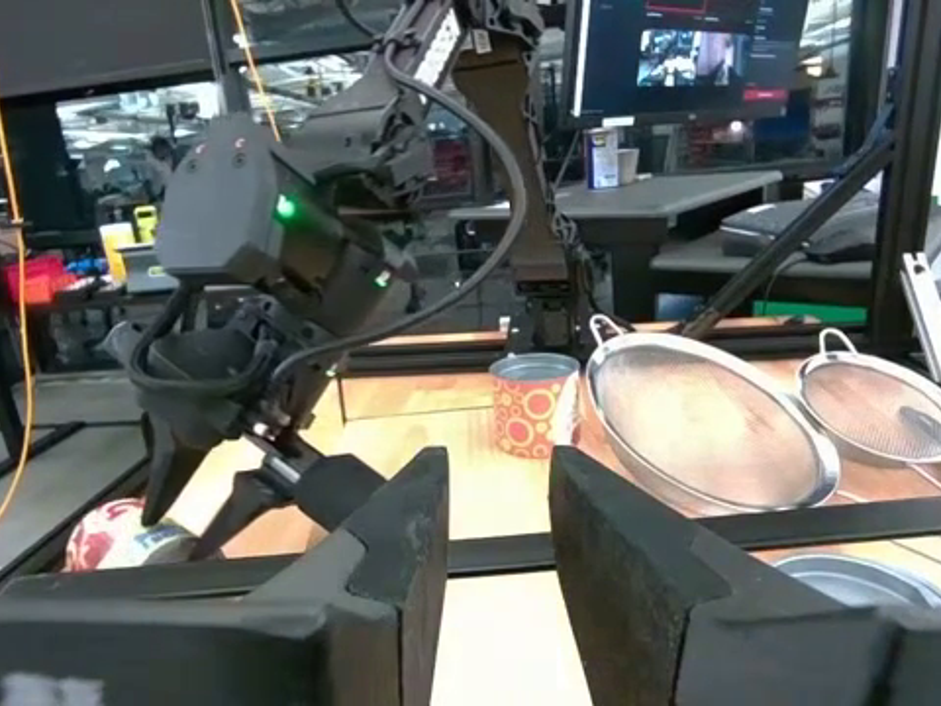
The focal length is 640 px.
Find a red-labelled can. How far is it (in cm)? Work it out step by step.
Pixel: (534, 375)
Endpoints: (535, 353), (535, 457)
Size in pixels = 457 - 353 = 104 px
Real size ≈ 7.7 cm
Distance = focal length * real size / size in pixels = 640 * 7.7 / 104 = 47.4 cm
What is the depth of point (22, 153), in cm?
333.8
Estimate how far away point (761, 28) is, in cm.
108.6
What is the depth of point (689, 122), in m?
1.07
